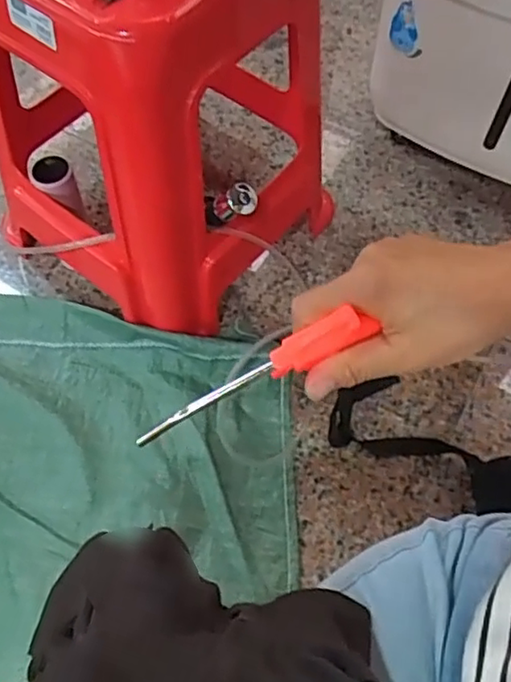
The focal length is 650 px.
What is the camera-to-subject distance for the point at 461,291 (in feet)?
1.126

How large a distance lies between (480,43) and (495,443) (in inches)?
21.12

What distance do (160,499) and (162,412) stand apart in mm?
119

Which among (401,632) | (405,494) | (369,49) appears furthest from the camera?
(369,49)

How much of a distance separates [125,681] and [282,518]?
1.689 ft

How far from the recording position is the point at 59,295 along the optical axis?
3.297ft

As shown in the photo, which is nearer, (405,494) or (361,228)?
(405,494)

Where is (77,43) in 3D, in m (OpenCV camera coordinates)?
(-0.173, -0.290, 0.601)

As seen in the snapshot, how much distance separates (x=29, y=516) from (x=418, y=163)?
0.859 meters

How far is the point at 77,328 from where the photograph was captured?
949 mm

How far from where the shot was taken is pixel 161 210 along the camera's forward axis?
766mm

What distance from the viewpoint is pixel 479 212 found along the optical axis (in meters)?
1.098

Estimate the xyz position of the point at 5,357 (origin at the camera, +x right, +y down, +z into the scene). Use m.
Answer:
(-0.371, 0.025, 0.937)

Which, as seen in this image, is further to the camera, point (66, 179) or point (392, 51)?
point (392, 51)

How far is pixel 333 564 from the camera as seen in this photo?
835 millimetres

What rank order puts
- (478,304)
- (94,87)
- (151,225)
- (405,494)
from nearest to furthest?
(478,304) → (94,87) → (151,225) → (405,494)

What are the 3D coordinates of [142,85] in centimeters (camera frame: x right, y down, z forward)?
(-11.1, -25.3, 61.8)

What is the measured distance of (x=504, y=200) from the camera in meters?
1.106

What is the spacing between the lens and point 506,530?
1.601 feet

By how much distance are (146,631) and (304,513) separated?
0.500 m

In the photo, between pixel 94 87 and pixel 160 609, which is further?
pixel 94 87

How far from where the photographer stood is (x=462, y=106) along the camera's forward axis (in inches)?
37.58

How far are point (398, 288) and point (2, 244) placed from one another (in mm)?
844
